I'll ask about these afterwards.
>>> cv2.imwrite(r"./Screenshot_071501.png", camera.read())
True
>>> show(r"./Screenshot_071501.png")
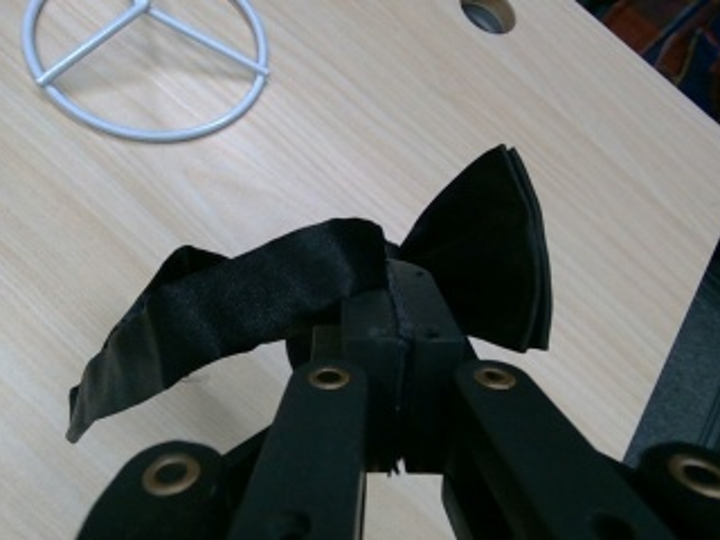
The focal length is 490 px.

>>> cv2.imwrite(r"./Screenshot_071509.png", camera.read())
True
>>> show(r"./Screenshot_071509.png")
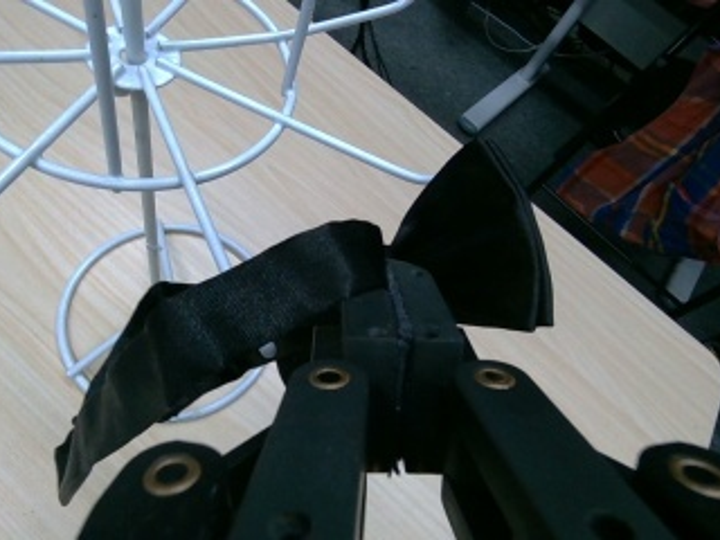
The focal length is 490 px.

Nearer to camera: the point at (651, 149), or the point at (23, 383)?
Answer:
point at (23, 383)
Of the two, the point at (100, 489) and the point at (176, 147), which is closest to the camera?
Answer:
point at (176, 147)
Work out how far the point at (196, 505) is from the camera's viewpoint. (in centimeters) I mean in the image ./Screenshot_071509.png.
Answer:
5.2
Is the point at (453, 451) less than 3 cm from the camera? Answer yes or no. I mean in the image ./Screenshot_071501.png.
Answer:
no
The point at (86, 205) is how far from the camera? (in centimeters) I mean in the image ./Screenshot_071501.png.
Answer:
24.5
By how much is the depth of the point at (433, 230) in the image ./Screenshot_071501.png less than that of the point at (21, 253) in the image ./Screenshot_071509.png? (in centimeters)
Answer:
15.6
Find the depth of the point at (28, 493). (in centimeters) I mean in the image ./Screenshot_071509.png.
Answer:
25.2
